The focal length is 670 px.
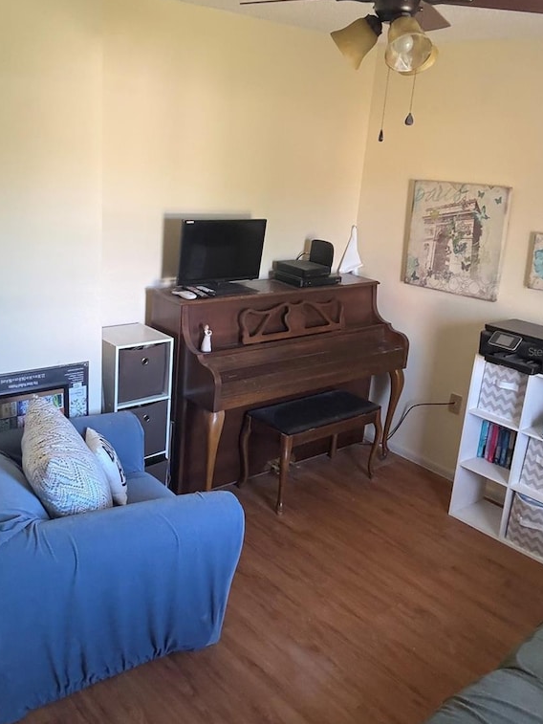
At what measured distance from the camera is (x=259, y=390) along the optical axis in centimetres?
314

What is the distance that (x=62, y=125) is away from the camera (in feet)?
8.45

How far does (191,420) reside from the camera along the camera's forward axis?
3.29m

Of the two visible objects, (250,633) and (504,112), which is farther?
(504,112)

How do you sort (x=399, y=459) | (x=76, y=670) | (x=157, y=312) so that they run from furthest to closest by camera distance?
1. (x=399, y=459)
2. (x=157, y=312)
3. (x=76, y=670)

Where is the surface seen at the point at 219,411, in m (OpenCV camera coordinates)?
(-0.24, 0.23, 3.05)

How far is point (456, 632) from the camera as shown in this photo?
8.79ft

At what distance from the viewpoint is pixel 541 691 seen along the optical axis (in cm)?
180

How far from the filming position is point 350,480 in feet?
12.5

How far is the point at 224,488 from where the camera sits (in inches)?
143

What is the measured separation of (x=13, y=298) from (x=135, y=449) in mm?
778

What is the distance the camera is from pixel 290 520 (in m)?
3.33

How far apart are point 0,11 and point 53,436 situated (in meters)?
1.49

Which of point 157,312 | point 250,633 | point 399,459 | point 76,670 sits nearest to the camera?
point 76,670

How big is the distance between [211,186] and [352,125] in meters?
1.05

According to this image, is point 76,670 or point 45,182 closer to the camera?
point 76,670

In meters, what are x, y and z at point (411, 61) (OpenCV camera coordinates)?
(0.38, -0.81, 1.79)

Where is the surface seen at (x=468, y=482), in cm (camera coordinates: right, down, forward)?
(104, 64, 354)

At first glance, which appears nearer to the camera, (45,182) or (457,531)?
(45,182)

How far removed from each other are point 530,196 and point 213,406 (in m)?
1.88

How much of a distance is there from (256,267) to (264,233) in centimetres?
18

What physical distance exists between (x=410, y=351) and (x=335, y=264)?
71cm

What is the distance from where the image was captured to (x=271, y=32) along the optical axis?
337cm
